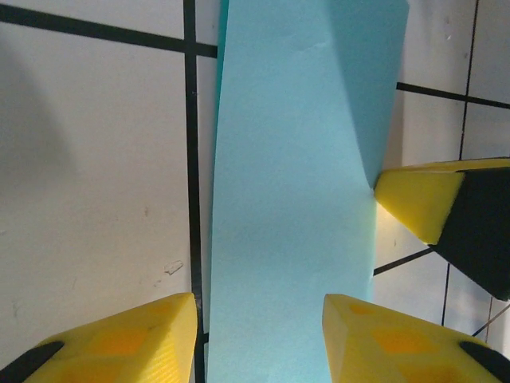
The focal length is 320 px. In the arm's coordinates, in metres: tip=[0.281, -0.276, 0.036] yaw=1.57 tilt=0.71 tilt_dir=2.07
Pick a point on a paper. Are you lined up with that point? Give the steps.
Paper: at (311, 65)
Spot straight below the gripper: (214, 279)
Offset right in the image ≈ 0.044 m
Offset up in the image ≈ 0.080 m
Image right, in the arm's axes = (cos(yaw), sin(yaw)) = (cos(1.57), sin(1.57)) = (0.001, 1.000)
Image up, in the arm's axes = (-sin(yaw), cos(yaw)) = (-1.000, 0.001)
Move = offset right · image right + offset up · image up = 0.044 · (0.001, 1.000) + 0.080 · (-1.000, 0.001) = (-0.080, 0.044) m
Target = tip + move = (0.281, -0.276) + (-0.080, 0.044) = (0.201, -0.232) m
Distance to move = √((-0.080)² + 0.044²) = 0.091 m
Lined up (within 0.02 m)? 0.091 ≥ 0.02, so no
